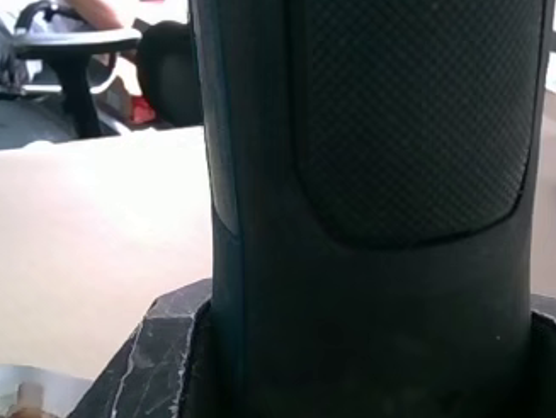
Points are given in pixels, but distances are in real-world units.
- Distance, pixel [483, 201] to pixel [504, 354]?
- Roughly 2.0 centimetres.
- What's the distance to pixel [400, 67] from the camera position?
- About 5.9 centimetres.
- So how far away from us is pixel [448, 87] in this picture?
- I'd say 6.0 centimetres.
